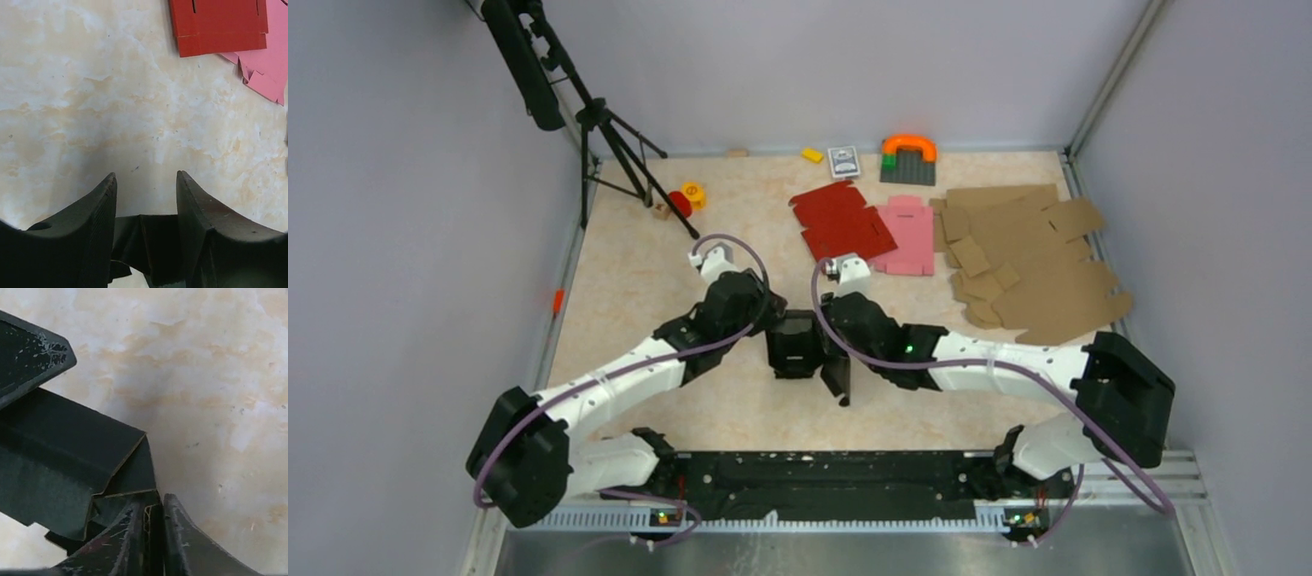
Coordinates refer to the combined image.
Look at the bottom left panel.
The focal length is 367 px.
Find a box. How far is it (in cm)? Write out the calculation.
Position in the image: (42, 466)
Edge pixels: (20, 522), (81, 405)
Span in pixels = √((81 − 20)² + (522 − 405)²) = 132 px
Physical span ≈ 5.2 cm
Depth = focal length × physical span / span in pixels = 367 × 5.2 / 132 = 14.5 cm
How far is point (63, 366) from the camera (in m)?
0.155
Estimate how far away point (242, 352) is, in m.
0.262
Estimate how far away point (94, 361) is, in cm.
28.8
